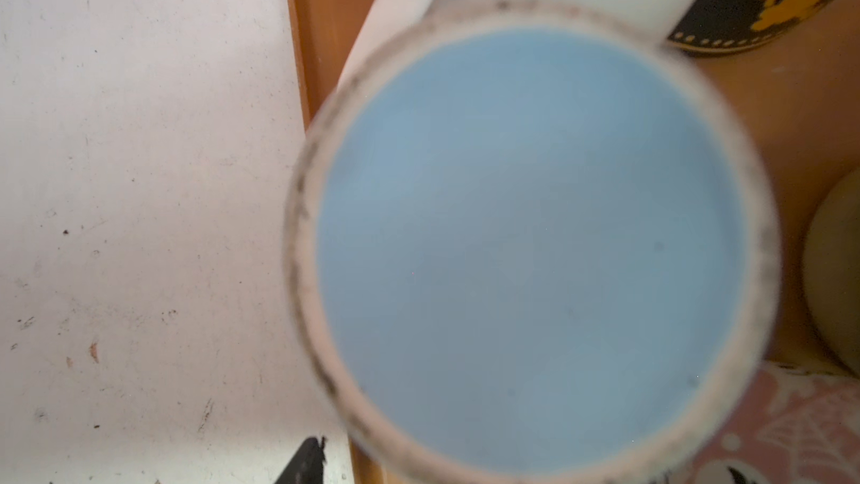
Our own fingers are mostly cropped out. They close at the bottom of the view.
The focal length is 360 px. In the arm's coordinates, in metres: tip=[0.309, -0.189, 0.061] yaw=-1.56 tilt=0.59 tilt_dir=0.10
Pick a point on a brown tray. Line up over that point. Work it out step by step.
Brown tray: at (817, 92)
Spot straight below the gripper: (404, 410)
Offset right in the image ≈ 0.163 m
Offset up in the image ≈ 0.115 m
Image right, in the arm's axes = (cos(yaw), sin(yaw)) = (cos(-1.56), sin(-1.56)) = (0.011, -1.000)
Image up, in the arm's axes = (-sin(yaw), cos(yaw)) = (1.000, 0.011)
Move = offset right · image right + offset up · image up = 0.163 · (0.011, -1.000) + 0.115 · (1.000, 0.011) = (0.117, -0.162) m
Target = tip + move = (0.309, -0.189) + (0.117, -0.162) = (0.426, -0.351) m
Distance to move = √(0.117² + (-0.162)²) = 0.200 m
Lined up already (within 0.02 m)? 0.200 ≥ 0.02, so no
